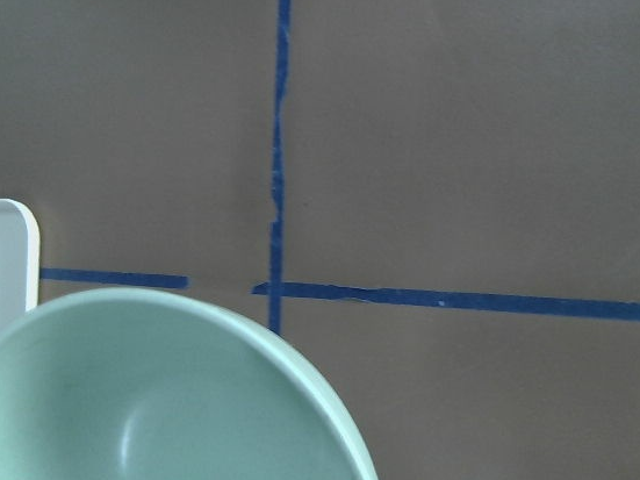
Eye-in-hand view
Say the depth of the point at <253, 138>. Roughly 0.37m
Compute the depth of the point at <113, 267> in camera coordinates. Roughly 0.42m
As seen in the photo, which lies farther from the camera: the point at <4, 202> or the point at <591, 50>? The point at <4, 202>
